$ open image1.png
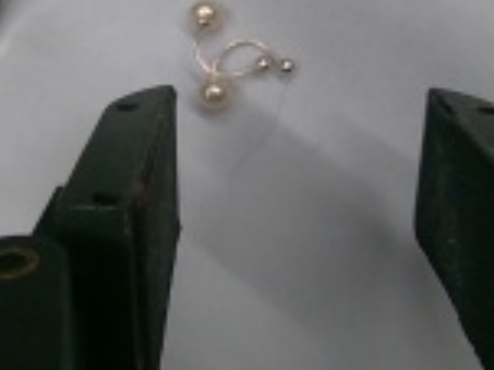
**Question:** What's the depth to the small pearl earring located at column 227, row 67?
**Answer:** 4.7 in

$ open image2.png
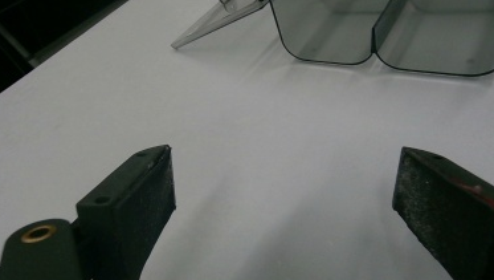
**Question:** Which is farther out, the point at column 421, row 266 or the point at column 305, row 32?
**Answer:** The point at column 305, row 32

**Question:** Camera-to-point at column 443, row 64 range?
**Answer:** 5.6 in

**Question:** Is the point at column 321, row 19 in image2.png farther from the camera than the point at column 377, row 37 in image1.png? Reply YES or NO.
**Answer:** YES

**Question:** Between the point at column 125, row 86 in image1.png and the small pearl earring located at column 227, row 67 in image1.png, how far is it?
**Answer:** 0.7 in

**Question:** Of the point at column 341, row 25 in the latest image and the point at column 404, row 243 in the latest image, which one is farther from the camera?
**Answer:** The point at column 341, row 25 in the latest image

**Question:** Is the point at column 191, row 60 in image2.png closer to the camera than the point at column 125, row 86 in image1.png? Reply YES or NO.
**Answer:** NO

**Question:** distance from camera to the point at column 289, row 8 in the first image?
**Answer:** 4.7 in

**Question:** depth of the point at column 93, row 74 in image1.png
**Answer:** 4.8 in

